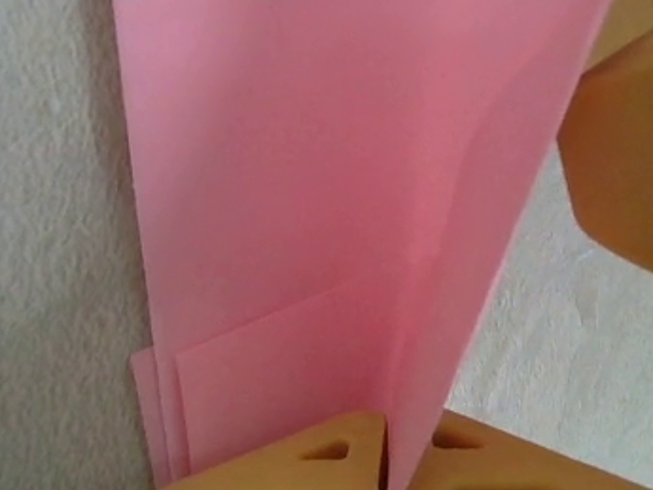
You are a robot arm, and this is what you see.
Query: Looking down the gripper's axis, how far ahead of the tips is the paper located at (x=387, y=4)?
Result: 28 mm.
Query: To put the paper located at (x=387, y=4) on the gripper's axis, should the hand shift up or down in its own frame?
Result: Up.
